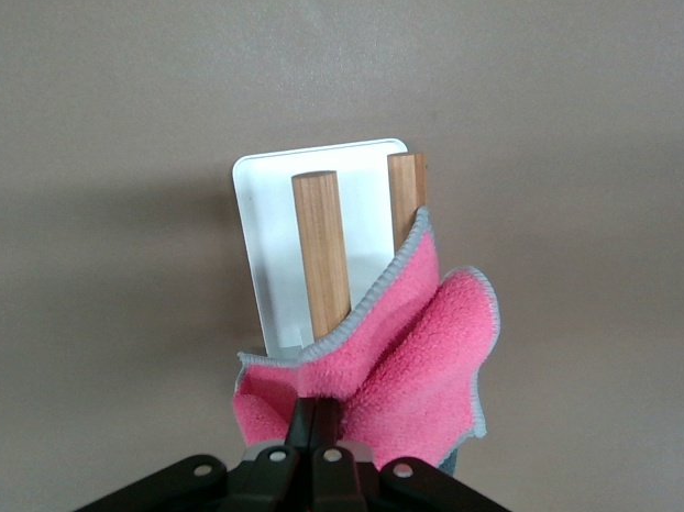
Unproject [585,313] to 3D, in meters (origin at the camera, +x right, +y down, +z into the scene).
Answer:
(0.189, 0.045, 0.328)

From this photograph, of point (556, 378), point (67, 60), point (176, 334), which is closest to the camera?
point (67, 60)

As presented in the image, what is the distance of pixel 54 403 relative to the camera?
0.27 m

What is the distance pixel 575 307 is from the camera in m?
0.33

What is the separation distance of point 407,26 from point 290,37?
68 mm

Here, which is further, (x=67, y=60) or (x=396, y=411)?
(x=67, y=60)

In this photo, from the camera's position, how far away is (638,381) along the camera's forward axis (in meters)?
0.36

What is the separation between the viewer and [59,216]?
0.24 metres

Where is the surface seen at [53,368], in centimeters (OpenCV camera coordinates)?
(-18.2, 7.1, 26.6)

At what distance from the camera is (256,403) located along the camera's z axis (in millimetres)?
177

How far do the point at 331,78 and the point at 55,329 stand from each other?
0.23 m

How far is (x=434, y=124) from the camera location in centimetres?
26.5

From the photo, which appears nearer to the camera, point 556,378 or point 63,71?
point 63,71

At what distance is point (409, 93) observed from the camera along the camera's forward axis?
25.6 cm

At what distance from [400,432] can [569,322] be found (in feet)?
0.74

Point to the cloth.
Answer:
(415,345)

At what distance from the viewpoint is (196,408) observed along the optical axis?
11.49 inches

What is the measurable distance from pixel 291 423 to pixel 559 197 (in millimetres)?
247
